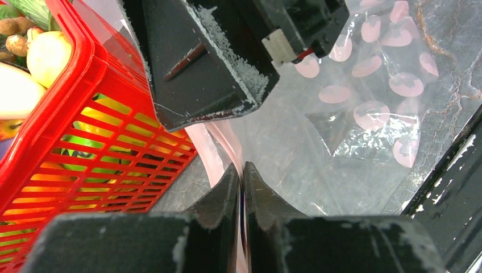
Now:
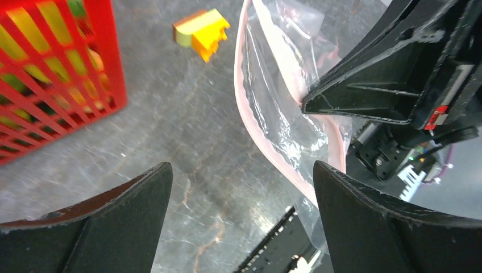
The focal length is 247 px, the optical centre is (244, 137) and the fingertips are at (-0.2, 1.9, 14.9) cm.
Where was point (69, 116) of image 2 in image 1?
[170, 163]
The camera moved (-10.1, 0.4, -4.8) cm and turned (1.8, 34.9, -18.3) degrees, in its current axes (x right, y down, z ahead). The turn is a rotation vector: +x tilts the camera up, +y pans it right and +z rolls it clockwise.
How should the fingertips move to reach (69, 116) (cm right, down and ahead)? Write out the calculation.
Match in image 1: (170, 163)
Lens distortion: small
With the camera's turn undone = (170, 163) rotated by (-1.8, -34.9, 18.3) degrees = (-75, 116)
Disparity in x = -75 - 69 = -144 px
Pixels from centre = -75 - 244 = -319 px
Depth = (focal length · move right - pixels from centre · move ahead) / disparity = (247 · (-10.1) - (-319) · (-4.8)) / (-144) = (-2494.7 - 1531.2) / (-144) = -4025.9 / (-144) = 28.0 cm
Right of the camera ≈ -20.2 cm
Down from the camera ≈ -2.3 cm
Offset = (right, down, depth) - fingertips = (-20.2, -2.3, 28.0) - (-0.2, 1.9, 14.9) = (-20.0, -4.2, 13.1) cm
Between the fingers? no
